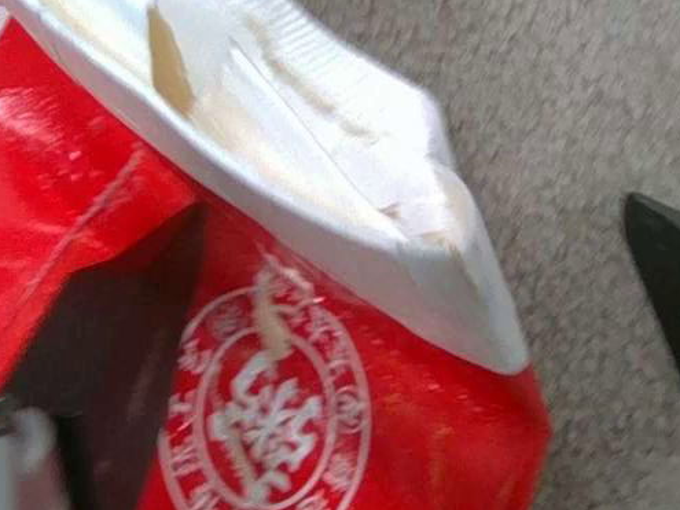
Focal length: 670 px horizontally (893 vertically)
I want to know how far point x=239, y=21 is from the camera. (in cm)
14.1 cm

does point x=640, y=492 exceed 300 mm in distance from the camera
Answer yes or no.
no

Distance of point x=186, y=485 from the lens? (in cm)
12.9 cm

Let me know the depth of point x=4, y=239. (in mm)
138 mm

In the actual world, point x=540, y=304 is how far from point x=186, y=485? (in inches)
3.0 in

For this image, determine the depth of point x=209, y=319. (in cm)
13.5 cm

